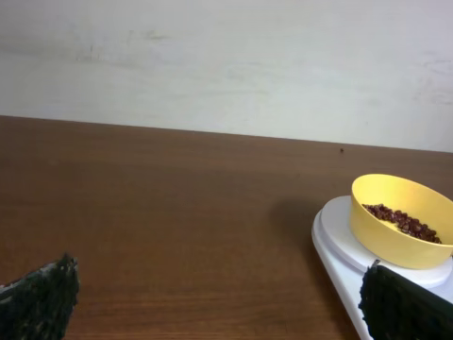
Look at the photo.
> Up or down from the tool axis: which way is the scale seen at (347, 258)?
down
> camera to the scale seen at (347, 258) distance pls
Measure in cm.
31.3
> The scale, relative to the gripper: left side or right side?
right
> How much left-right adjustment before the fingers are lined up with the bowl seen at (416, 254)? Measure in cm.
17.6 to the right
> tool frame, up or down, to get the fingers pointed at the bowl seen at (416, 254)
down
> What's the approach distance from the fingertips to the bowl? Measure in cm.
14.6
